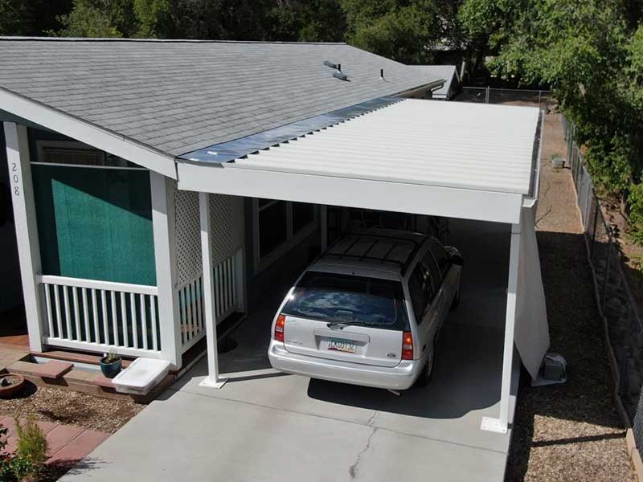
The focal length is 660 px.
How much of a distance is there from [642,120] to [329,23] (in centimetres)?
3642

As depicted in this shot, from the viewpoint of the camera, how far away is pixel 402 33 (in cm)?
4516

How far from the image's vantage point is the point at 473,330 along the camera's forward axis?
965 centimetres

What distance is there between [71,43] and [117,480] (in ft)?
23.7

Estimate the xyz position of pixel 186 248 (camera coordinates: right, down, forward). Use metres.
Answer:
(-1.63, 0.09, 7.92)

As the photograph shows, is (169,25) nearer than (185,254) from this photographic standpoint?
No

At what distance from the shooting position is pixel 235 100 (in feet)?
33.1

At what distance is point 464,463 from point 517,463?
2.43 feet

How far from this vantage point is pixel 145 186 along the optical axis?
7523 mm

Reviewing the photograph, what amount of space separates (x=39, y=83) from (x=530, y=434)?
6.73m

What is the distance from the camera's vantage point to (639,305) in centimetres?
1288

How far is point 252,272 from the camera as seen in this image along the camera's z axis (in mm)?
9984

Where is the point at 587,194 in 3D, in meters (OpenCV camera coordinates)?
(6.72, -1.19, 16.56)

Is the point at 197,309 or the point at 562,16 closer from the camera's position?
the point at 197,309

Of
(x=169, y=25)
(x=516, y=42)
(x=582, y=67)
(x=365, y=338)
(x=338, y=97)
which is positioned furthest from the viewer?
(x=169, y=25)

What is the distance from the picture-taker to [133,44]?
40.3 ft

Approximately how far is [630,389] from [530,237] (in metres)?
2.15

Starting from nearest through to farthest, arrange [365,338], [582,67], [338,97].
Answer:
[365,338]
[338,97]
[582,67]

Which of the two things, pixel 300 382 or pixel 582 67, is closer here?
pixel 300 382

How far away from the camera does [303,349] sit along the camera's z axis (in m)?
7.13

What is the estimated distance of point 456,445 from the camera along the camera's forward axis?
6.67 m

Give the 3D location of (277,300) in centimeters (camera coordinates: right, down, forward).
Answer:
(-71, 97, 1066)

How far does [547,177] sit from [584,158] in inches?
78.7
